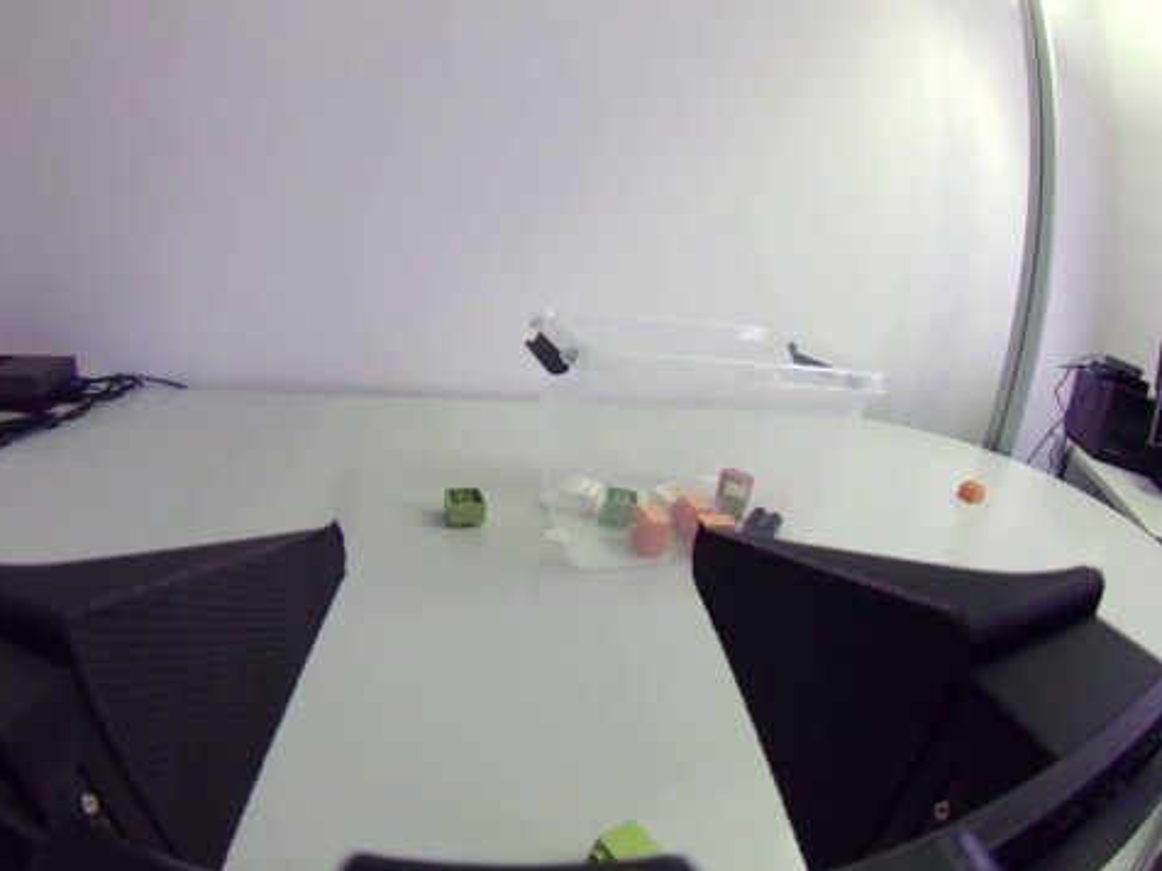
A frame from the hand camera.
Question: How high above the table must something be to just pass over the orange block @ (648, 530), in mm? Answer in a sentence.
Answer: It reaches 52 mm.

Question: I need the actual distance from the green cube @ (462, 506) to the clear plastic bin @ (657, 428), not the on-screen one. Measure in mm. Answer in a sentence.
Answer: That's roughly 179 mm.

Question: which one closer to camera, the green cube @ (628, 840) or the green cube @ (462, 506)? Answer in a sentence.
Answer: That's the green cube @ (628, 840).

